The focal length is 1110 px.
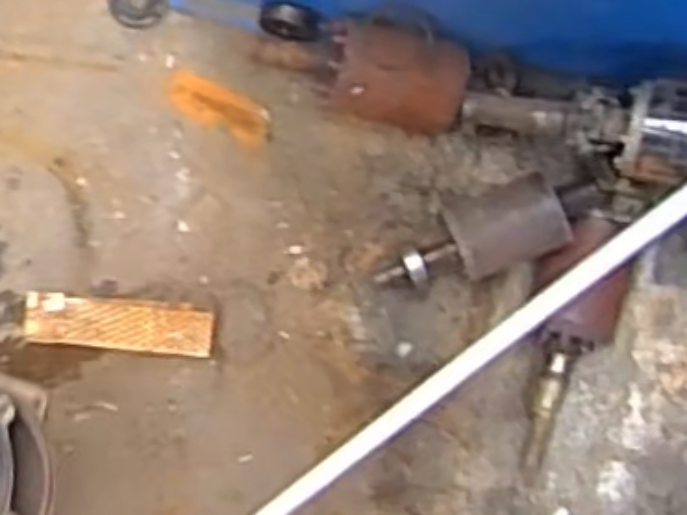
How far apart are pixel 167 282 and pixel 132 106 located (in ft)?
0.498

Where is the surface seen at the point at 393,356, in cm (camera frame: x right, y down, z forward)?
(4.1, 8.8, 100.3)

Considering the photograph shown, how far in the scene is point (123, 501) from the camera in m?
0.934

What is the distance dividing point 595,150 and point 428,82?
0.137 m

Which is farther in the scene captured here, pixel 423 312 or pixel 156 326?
pixel 423 312

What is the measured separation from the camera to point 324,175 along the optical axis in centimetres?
97.2

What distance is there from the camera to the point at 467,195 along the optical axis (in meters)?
1.026

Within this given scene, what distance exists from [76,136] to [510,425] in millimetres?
467

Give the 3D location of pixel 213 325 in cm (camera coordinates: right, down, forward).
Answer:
(-11.2, 5.8, 94.8)

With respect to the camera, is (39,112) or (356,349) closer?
(39,112)

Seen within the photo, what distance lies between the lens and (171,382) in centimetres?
93.0

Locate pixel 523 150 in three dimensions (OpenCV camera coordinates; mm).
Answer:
(155, -94, 1049)

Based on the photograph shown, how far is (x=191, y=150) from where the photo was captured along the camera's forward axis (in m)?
0.945

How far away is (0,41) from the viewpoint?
0.888 m

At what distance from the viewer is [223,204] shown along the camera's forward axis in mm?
955

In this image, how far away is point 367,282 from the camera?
997mm

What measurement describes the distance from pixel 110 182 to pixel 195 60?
0.134 metres

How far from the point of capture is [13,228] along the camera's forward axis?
35.13 inches

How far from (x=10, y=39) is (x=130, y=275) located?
220 millimetres

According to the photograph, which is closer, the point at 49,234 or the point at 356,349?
the point at 49,234

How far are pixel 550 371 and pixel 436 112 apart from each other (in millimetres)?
252
